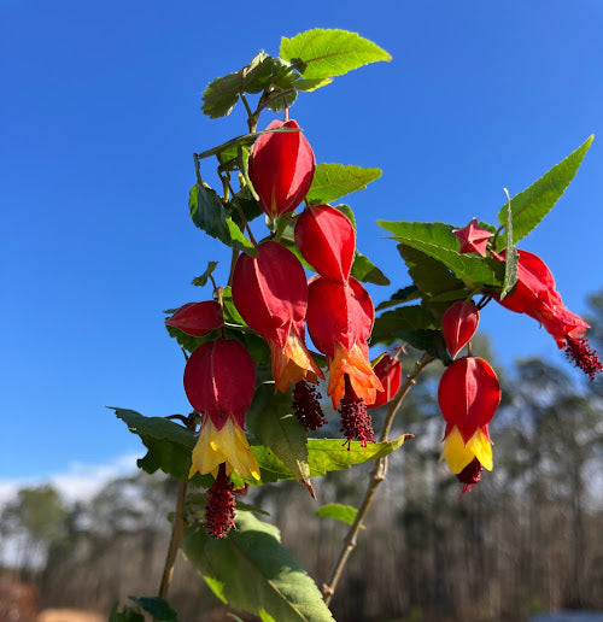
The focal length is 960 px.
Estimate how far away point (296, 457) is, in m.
0.27
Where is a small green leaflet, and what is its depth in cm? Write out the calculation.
Pixel: (446, 251)
Edges: (378, 221), (502, 282)
Size in the image = sqrt((502 - 378)**2 + (282 - 221)**2) = 138 px
Real size ~ 4.5 cm
Distance from the camera = focal length * real size / size in the image = 960 * 4.5 / 138 = 31.3 cm
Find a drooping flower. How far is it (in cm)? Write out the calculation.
Pixel: (276, 310)
Edges: (258, 246), (298, 381)
Size in the image = sqrt((298 - 258)**2 + (381 - 246)**2) = 141 px
Real size ~ 3.9 cm
Distance from the camera = focal length * real size / size in the image = 960 * 3.9 / 141 = 26.6 cm
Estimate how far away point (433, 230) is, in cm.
32.9
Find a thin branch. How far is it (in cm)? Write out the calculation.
Pixel: (373, 483)
Edges: (327, 604), (426, 353)
Size in the image = sqrt((426 - 327)**2 + (604 - 353)**2) = 270 px
Real size ~ 9.7 cm
Distance from the camera = focal length * real size / size in the image = 960 * 9.7 / 270 = 34.5 cm
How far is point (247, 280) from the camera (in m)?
0.27
